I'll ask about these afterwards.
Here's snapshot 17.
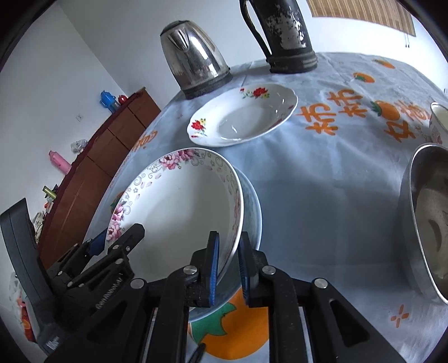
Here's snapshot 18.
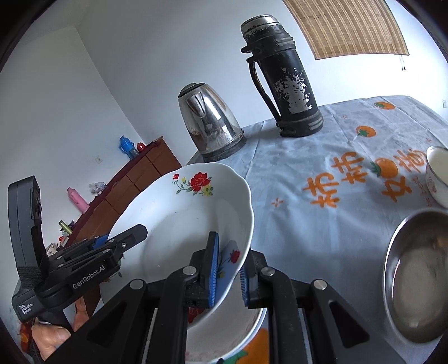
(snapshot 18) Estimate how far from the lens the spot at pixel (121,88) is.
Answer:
72.6 inches
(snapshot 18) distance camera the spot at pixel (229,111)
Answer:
19.9 inches
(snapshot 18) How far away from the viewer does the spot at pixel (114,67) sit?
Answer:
62.8 inches
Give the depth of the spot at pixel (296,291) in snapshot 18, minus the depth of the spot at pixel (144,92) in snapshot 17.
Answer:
-71.1 inches
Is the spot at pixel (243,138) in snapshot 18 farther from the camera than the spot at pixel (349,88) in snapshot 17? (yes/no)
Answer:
Yes
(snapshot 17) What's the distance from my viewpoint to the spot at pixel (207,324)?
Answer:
4.7 inches
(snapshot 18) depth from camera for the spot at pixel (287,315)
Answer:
1.9 inches
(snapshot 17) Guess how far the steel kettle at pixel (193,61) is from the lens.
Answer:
14.2 inches
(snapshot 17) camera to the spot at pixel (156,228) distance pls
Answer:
7.0 inches
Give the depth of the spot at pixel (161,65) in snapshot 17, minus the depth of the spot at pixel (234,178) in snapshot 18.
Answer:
54.6 inches
